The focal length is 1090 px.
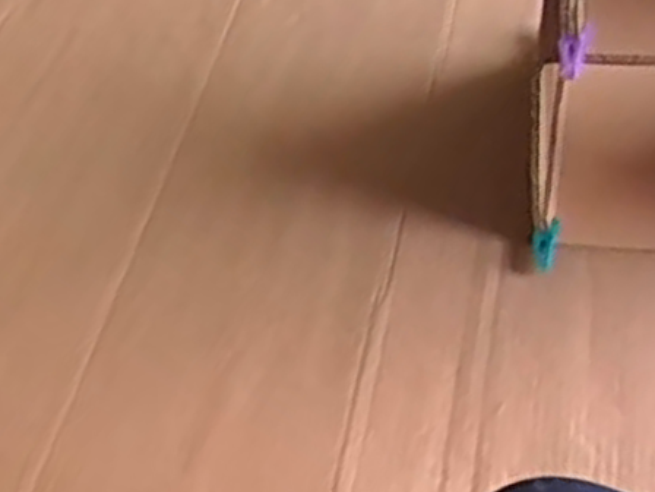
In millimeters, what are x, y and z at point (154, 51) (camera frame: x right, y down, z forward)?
(-171, -192, 1095)

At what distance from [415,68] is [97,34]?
0.327 m

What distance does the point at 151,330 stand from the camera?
0.844 metres

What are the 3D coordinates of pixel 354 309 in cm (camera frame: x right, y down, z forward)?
(2.1, 5.0, 85.1)

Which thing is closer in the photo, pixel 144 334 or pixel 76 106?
pixel 144 334

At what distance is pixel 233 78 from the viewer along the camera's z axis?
1.057 m

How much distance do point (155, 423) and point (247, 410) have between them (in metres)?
0.066

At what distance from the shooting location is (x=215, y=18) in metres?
1.108

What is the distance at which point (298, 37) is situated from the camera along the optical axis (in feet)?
3.606

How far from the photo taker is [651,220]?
86.4 centimetres

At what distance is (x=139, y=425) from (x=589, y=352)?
0.336 meters

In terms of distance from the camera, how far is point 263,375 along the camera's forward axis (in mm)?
811

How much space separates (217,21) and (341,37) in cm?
12.6

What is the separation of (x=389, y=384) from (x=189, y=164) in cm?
29.2

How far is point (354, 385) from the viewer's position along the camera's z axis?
0.804 metres

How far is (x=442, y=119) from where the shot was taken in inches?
39.86

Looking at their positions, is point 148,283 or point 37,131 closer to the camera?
point 148,283

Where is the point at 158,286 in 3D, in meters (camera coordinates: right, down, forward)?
(-0.133, 0.032, 0.869)

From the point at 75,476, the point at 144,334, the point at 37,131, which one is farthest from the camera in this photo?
the point at 37,131

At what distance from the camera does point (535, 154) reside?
2.701ft

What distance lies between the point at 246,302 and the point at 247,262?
4.5cm

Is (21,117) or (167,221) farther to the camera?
(21,117)

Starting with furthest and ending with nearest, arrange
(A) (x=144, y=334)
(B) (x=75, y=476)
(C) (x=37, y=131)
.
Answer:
(C) (x=37, y=131)
(A) (x=144, y=334)
(B) (x=75, y=476)
